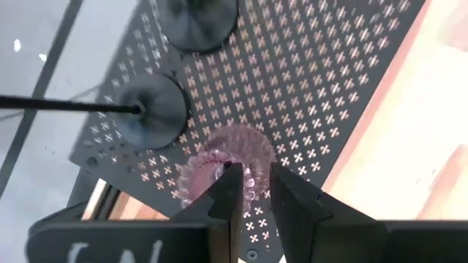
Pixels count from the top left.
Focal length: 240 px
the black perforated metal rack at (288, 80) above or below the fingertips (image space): Above
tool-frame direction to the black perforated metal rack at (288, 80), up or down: Up
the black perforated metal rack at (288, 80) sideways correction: Right by 0.033 meters
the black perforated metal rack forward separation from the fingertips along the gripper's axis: 0.104 meters
